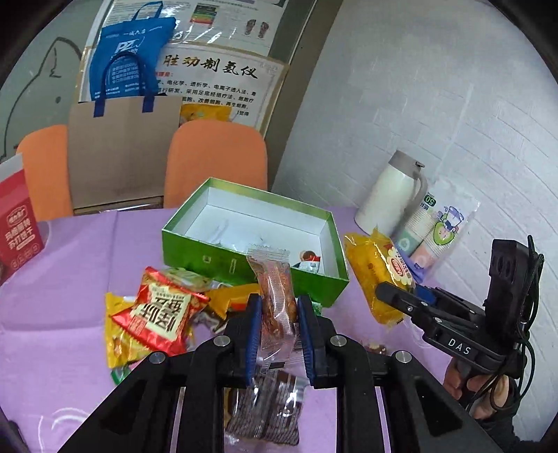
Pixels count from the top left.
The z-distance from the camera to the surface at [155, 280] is 20.8 centimeters.
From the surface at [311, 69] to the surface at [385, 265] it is 109.9 centimeters.
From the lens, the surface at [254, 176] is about 74.4 centimeters away.
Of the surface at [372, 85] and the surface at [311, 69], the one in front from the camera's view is the surface at [372, 85].
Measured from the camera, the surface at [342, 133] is 75.9 centimeters away.
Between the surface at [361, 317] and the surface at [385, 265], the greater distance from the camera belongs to the surface at [361, 317].
